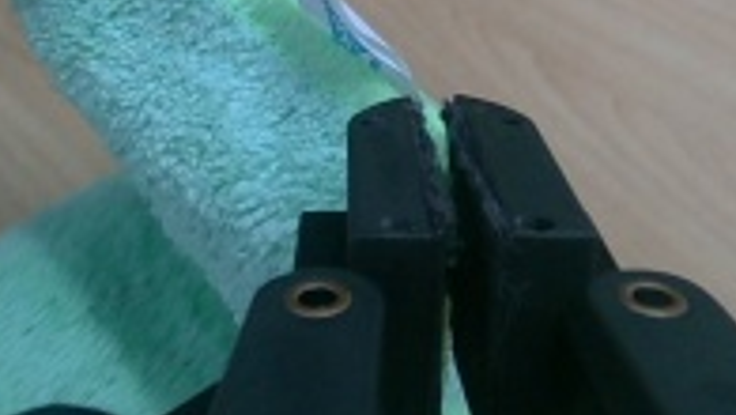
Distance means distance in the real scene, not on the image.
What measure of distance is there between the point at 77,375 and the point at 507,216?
142mm

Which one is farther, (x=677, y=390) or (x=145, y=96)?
(x=145, y=96)

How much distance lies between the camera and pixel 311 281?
0.236 feet

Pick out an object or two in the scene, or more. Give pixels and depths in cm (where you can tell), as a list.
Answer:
- small white label [341,13]
- towel [167,122]: 11.7 cm

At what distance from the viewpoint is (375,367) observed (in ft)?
0.21

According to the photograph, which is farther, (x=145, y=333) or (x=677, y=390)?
(x=145, y=333)

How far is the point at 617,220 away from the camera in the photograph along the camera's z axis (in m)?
0.21

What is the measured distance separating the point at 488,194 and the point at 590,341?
0.02 meters

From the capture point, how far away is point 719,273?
200 mm

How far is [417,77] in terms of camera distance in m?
0.25

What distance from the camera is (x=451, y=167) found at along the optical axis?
96 millimetres

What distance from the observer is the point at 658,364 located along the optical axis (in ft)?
0.21

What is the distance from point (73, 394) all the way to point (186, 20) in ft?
0.33

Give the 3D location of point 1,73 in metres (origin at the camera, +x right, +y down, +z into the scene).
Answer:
(-0.120, -0.044, 0.264)

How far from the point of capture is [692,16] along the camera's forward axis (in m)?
0.27

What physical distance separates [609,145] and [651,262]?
4.1 cm

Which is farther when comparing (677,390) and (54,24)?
(54,24)

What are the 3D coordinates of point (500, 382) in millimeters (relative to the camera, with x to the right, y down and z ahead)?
(13, 16, 80)
